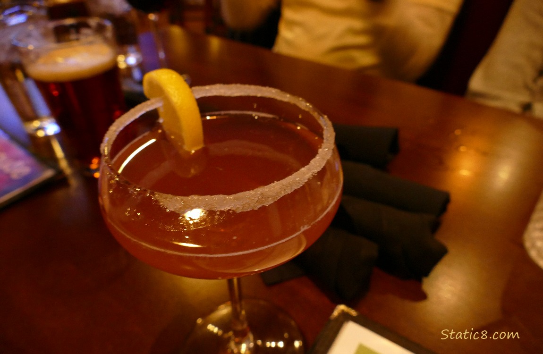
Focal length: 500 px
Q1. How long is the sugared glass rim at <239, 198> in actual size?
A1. 109 mm.

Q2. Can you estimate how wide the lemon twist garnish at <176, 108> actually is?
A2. 21 mm.

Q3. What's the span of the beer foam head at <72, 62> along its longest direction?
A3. 71 mm.

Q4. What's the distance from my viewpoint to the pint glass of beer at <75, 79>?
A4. 395 mm.

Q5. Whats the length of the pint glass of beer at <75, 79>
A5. 127 mm.

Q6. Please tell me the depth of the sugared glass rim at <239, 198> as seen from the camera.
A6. 220 mm.

